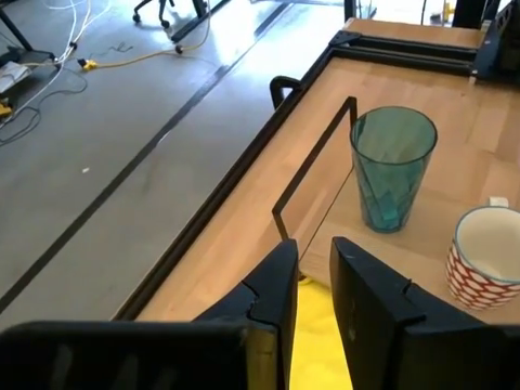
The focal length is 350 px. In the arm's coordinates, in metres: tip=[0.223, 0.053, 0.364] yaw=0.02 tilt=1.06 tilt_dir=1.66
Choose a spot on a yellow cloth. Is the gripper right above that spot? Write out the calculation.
Yellow cloth: at (320, 367)
Where the gripper would land: below the image
Error right in the image ≈ -0.007 m
Error up in the image ≈ 0.062 m
Image right, in the arm's axes = (cos(yaw), sin(yaw)) = (cos(0.02), sin(0.02)) = (1.000, 0.020)
Image up, in the arm's axes = (-sin(yaw), cos(yaw)) = (-0.020, 1.000)
Move = error right · image right + error up · image up = -0.007 · (1.000, 0.020) + 0.062 · (-0.020, 1.000) = (-0.008, 0.062) m
New position = tip + move = (0.223, 0.053) + (-0.008, 0.062) = (0.215, 0.115) m
Distance to move = √((-0.008)² + 0.062²) = 0.063 m
Lined up (within 0.02 m)? 0.063 ≥ 0.02, so no
